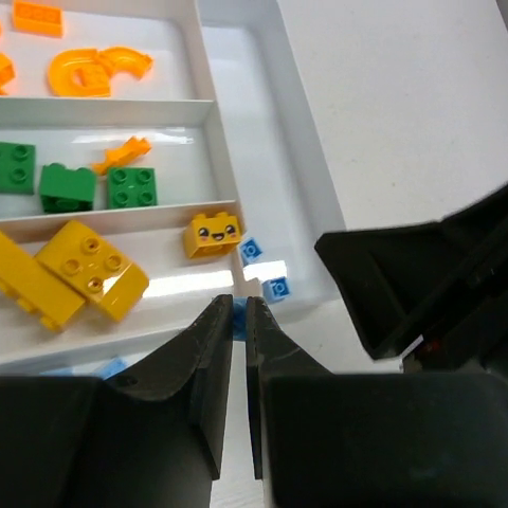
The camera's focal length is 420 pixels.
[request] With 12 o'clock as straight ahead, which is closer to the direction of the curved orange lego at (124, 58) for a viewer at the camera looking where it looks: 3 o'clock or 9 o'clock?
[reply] 9 o'clock.
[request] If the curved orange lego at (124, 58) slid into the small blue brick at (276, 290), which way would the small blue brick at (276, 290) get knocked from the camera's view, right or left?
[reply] Right.
